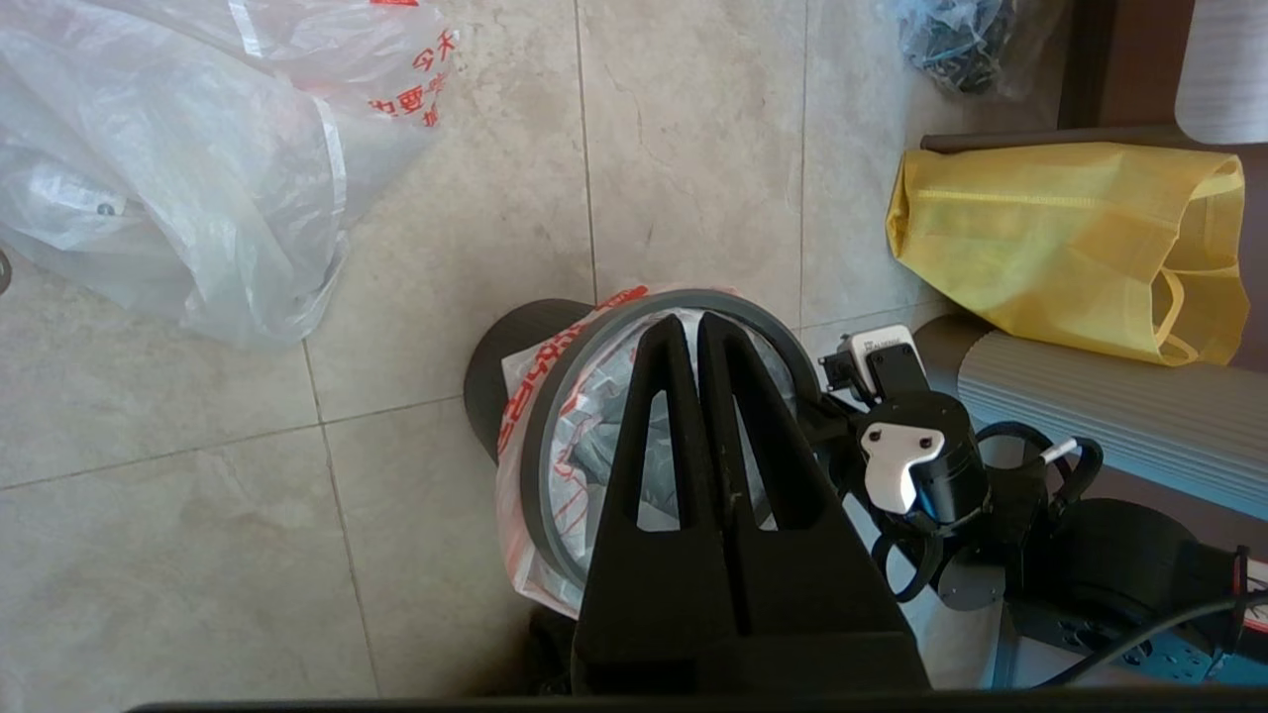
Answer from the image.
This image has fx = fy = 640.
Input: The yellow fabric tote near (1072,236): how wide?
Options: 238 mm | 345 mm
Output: 238 mm
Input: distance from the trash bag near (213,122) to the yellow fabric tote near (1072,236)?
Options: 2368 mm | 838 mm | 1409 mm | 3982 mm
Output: 838 mm
